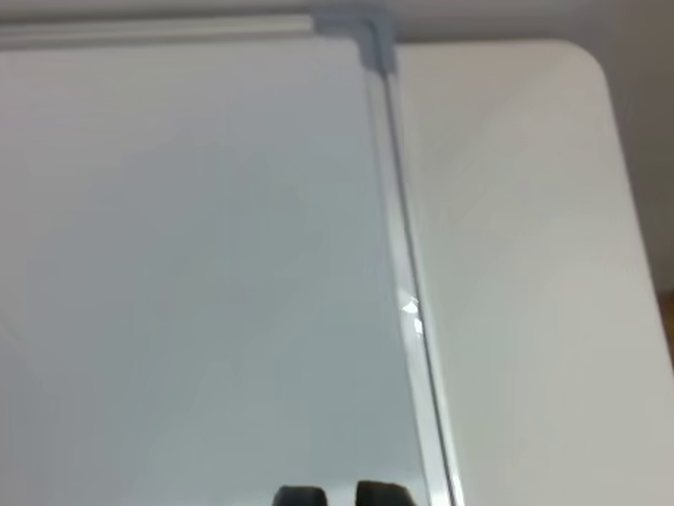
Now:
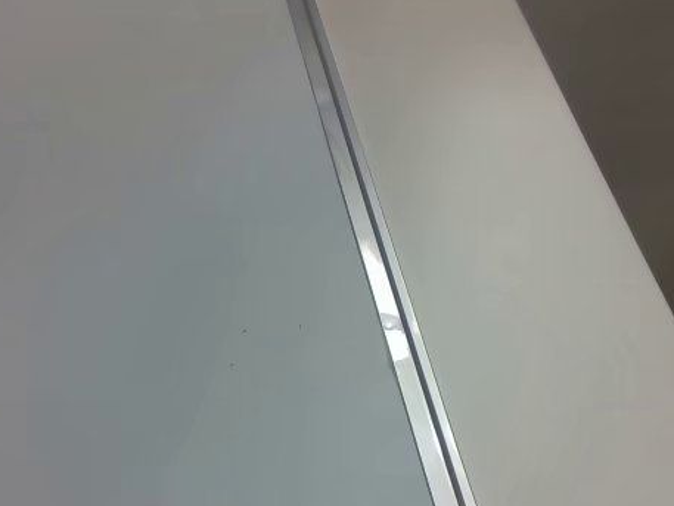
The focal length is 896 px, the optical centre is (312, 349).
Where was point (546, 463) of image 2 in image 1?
out of view
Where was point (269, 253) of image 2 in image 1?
out of view
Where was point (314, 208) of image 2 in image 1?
[386, 451]
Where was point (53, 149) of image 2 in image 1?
[102, 351]
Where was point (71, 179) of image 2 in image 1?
[122, 397]
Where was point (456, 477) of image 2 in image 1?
out of view
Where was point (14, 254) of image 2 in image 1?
out of view
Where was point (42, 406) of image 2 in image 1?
out of view
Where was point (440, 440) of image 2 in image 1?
out of view
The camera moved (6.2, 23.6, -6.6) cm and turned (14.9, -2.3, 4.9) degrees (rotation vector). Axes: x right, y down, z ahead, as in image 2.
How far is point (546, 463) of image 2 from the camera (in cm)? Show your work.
Same point in image 1: out of view, so can't triangulate
Depth by eye ≈ 39.3 cm
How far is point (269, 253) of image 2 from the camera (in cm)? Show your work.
Same point in image 1: out of view, so can't triangulate
Depth by eye ≈ 46.4 cm
